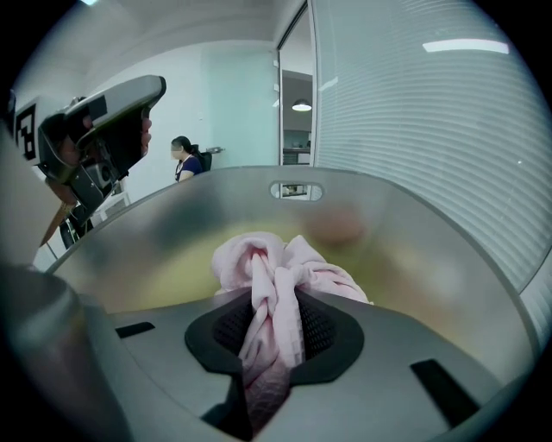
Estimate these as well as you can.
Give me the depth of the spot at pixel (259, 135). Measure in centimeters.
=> 149.7 centimeters
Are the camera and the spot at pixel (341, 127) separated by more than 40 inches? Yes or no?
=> no
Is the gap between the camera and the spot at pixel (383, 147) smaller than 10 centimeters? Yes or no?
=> no
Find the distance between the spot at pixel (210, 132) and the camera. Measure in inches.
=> 52.0 inches
